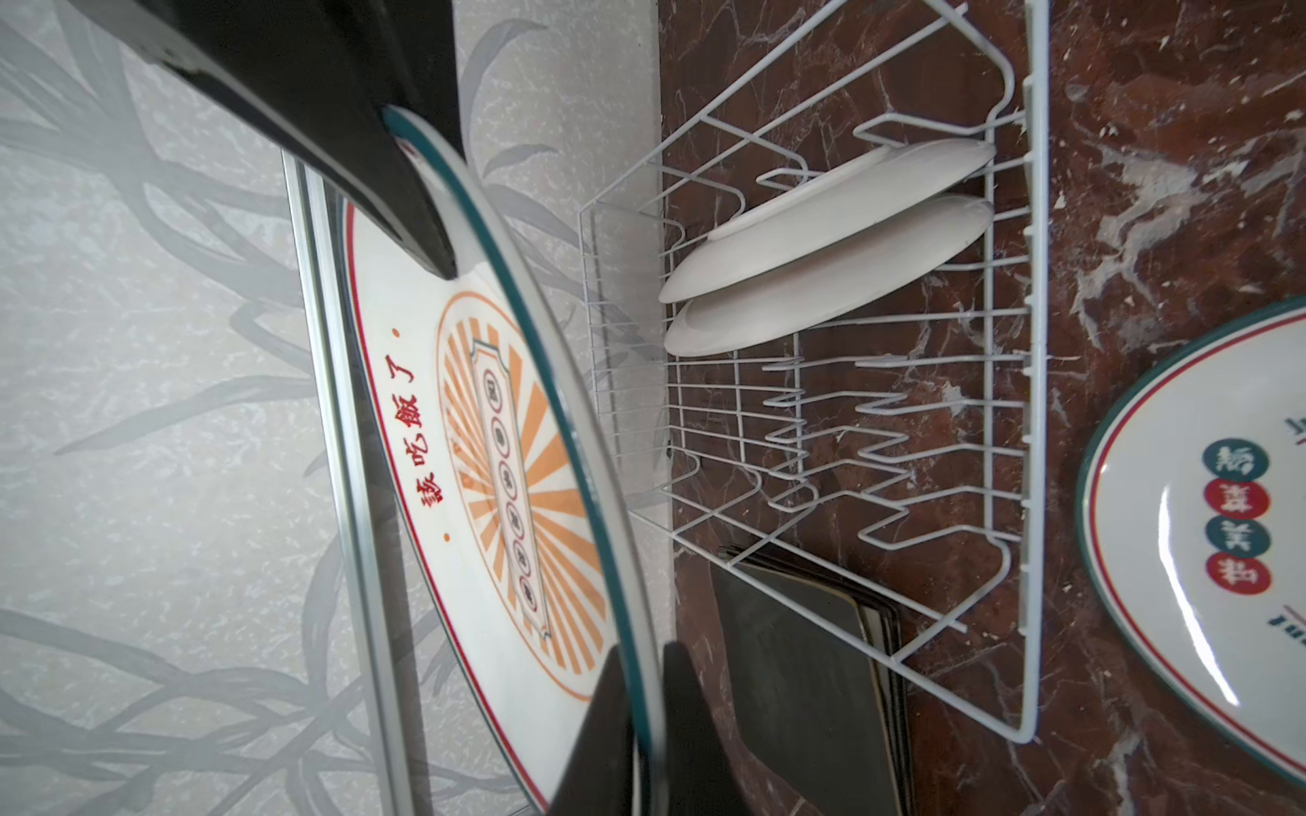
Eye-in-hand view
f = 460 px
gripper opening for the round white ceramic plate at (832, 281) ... 1.2 inches
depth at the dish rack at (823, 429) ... 16.2 inches
